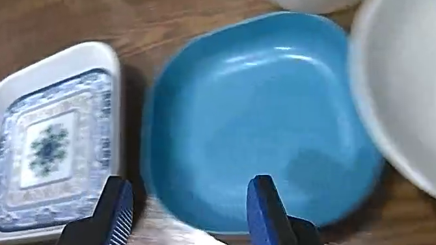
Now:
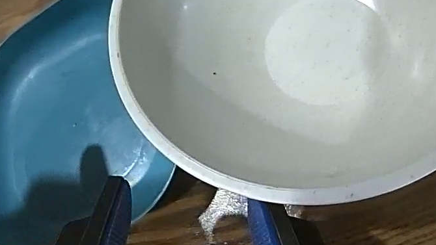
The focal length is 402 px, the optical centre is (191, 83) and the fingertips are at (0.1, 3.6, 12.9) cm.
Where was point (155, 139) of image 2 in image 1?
[392, 157]
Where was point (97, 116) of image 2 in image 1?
[285, 128]
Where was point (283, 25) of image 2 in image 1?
out of view
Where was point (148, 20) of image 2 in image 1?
[376, 59]
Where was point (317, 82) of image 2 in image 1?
out of view
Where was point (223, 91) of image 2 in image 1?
[414, 129]
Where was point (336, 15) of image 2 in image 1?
out of view
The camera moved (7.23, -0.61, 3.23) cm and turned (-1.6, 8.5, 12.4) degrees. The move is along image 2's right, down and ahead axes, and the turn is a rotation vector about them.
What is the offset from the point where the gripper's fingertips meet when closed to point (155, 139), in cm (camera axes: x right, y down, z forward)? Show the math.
Match in image 1: (392, 157)
Lens distortion: too large to triangulate
Estimated depth ≈ 11.3 cm
Right of the camera = (x − centre x) × depth / focal length = (155 − 191) × 11.3 / 402 = -1.0 cm
Down from the camera = (y − centre y) × depth / focal length = (139 − 83) × 11.3 / 402 = 1.6 cm
From the fingertips = (right, down, depth) − fingertips = (-1.0, 1.6, 11.3) − (0.1, 3.6, 12.9) = (-1.1, -2.0, -1.6) cm
Would closing now pinch that exact spot? no
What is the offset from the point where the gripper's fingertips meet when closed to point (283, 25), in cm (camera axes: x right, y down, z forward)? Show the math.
Match in image 1: out of view, so can't triangulate
Estimated depth ≈ 16.9 cm
Right of the camera = (x − centre x) × depth / focal length = (283 − 191) × 16.9 / 402 = 3.9 cm
Down from the camera = (y − centre y) × depth / focal length = (25 − 83) × 16.9 / 402 = -2.4 cm
From the fingertips = (right, down, depth) − fingertips = (3.9, -2.4, 16.9) − (0.1, 3.6, 12.9) = (3.8, -6.0, 4.0) cm
Would closing now pinch that exact spot? no
